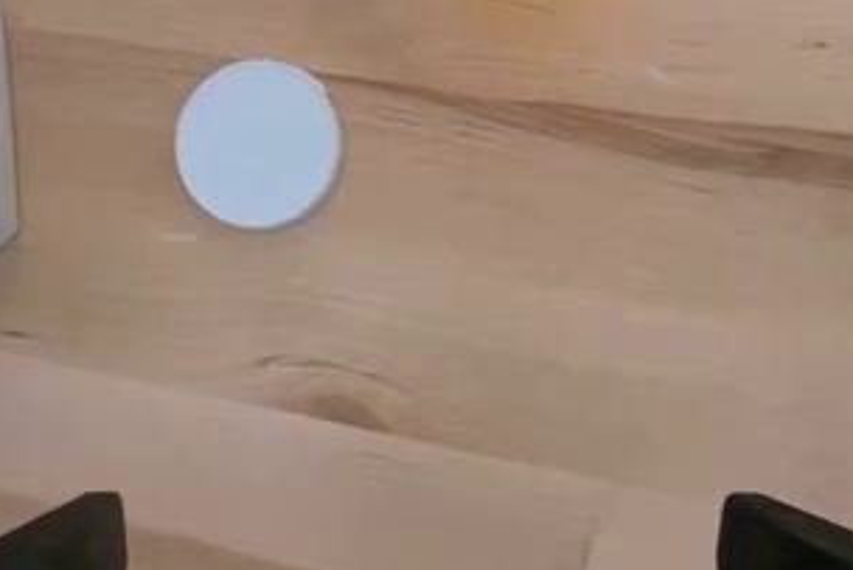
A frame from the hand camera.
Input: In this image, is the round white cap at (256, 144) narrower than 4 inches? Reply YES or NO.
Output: YES
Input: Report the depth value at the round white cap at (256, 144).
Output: Roughly 24.9 centimetres from the viewpoint.
